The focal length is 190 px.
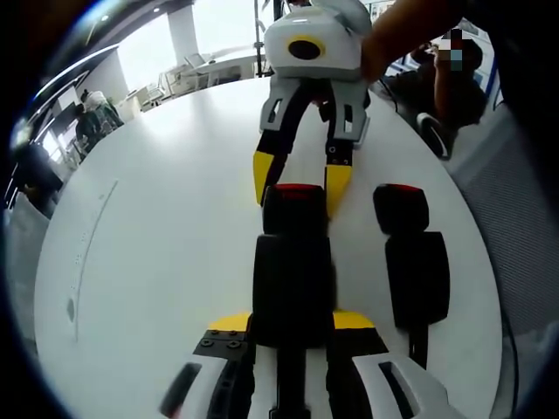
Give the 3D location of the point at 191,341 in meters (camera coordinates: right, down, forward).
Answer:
(-0.076, 0.094, 0.110)

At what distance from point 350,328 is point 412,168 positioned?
0.225 metres

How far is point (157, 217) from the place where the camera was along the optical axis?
174 millimetres

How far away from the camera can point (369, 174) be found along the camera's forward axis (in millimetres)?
194

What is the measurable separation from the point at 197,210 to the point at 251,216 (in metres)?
0.061

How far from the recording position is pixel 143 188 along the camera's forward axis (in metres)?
0.202

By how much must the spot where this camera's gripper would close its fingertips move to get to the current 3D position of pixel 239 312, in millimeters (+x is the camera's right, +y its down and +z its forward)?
(-40, 9, 8)

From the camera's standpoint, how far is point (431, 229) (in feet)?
0.504

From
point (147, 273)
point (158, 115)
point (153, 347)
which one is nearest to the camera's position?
point (153, 347)

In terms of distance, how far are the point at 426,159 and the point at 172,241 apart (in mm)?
356

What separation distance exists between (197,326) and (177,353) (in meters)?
0.034

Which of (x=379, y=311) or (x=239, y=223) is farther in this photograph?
(x=239, y=223)

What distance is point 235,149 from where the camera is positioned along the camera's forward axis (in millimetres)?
226

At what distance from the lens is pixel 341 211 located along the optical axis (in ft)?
0.551

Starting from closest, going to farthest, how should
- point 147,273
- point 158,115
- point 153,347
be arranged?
point 153,347
point 147,273
point 158,115

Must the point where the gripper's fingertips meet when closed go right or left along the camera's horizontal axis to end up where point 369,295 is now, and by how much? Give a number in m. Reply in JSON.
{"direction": "right", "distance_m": 0.060}

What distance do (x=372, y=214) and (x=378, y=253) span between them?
0.041 metres

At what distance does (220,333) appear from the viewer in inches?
3.02

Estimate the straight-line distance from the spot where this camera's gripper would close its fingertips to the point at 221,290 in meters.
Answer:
0.059

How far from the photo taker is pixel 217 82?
140.8cm

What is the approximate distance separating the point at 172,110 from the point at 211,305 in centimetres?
52.4

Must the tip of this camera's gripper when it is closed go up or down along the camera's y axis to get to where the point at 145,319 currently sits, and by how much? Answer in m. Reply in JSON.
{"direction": "down", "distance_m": 0.030}

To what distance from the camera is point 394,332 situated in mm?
108

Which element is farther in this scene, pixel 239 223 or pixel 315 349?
pixel 239 223

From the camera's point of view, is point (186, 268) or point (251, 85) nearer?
point (186, 268)

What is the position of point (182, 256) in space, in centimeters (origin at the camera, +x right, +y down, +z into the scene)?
(-9.8, 3.0, 14.9)

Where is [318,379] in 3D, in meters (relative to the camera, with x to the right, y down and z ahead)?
(0.021, 0.111, 0.095)
